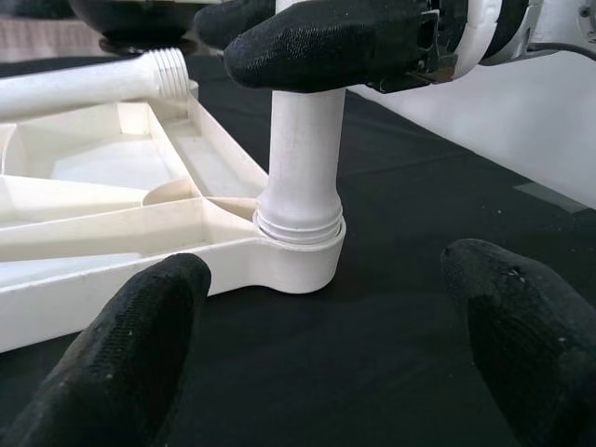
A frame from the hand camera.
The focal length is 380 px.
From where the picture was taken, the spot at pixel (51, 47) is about 39.8 inches away.
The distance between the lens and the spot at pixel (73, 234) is 7.9 inches.
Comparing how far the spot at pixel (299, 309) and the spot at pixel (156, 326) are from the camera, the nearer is the spot at pixel (156, 326).
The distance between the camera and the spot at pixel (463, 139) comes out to 19.7 inches.
